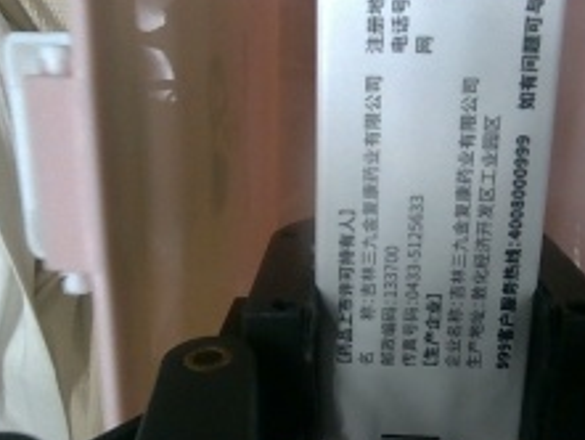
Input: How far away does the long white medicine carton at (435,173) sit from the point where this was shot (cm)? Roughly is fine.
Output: 7
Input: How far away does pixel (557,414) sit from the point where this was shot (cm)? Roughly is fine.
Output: 7
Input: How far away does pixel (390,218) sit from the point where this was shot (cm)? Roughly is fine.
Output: 8
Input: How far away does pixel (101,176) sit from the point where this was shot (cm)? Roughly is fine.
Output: 10
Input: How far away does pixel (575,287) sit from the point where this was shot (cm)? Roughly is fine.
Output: 8
